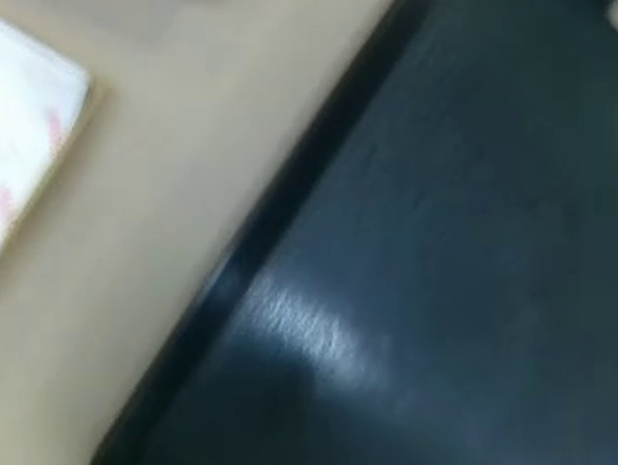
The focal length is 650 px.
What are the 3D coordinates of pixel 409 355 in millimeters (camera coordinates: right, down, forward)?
(49, 59, 310)

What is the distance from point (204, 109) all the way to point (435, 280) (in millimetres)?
138

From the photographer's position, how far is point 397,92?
1.036ft

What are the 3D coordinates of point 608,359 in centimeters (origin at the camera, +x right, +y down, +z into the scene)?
(16.6, 6.5, 33.0)

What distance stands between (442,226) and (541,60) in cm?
11.0

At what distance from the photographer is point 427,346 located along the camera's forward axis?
312 mm

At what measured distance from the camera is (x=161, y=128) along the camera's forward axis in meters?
0.304

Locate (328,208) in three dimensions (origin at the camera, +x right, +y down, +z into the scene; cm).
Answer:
(0.9, -1.2, 30.7)

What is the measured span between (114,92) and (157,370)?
134 mm

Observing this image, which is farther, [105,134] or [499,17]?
[499,17]

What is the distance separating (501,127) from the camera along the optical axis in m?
0.325

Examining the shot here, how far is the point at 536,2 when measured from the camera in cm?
33.4

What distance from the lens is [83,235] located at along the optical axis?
296mm

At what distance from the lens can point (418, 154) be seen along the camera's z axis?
1.036 feet

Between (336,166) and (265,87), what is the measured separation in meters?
0.052

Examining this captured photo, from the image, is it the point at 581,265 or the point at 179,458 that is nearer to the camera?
the point at 179,458

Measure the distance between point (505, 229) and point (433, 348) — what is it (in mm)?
70

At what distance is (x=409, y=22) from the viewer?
31.6cm

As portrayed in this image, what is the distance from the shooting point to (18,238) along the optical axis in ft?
0.954

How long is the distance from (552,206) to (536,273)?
36mm
